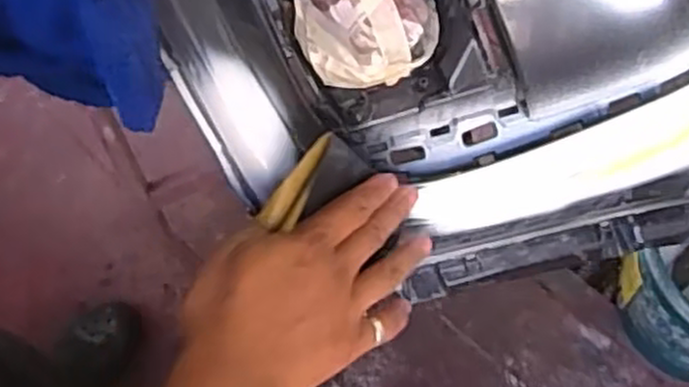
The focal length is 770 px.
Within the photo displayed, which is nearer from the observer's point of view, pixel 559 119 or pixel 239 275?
pixel 239 275

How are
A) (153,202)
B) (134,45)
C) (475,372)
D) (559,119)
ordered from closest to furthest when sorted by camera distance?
(134,45) → (559,119) → (153,202) → (475,372)

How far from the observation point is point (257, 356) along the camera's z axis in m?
0.43

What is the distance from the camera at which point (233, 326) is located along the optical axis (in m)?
0.43

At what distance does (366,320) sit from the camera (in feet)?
1.62

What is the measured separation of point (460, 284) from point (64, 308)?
0.89 m

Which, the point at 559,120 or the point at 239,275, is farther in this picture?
the point at 559,120

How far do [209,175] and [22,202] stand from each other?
48.0cm

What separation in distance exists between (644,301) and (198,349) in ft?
2.78

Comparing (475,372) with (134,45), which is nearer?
(134,45)

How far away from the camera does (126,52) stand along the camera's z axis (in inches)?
17.09

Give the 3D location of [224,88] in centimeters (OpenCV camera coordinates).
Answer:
(-7.3, -6.5, 47.3)

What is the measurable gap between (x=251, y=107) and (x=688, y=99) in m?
0.30

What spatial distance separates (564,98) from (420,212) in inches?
5.06

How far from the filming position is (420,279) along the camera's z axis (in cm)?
70.1

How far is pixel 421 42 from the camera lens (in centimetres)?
48.6

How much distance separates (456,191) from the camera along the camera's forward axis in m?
0.56

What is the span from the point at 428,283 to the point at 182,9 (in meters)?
0.35

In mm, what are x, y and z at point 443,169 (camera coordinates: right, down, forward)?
(73, -18, 569)

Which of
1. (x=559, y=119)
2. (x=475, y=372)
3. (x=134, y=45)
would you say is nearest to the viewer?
(x=134, y=45)

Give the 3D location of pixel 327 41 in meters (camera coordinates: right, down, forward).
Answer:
(-0.011, -0.098, 0.492)

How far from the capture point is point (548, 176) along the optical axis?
0.56m

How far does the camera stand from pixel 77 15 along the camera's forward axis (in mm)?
414
